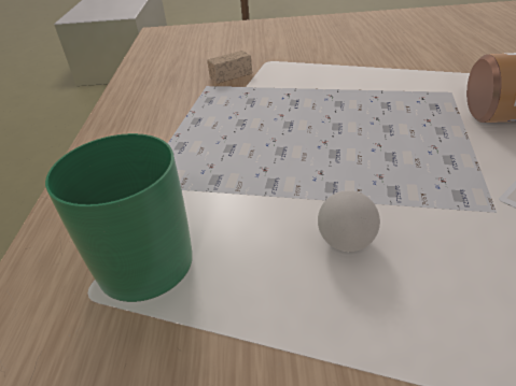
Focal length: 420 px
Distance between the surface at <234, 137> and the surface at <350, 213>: 19.4 centimeters
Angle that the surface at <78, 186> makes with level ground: 89°
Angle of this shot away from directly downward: 51°
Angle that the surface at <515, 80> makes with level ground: 52°
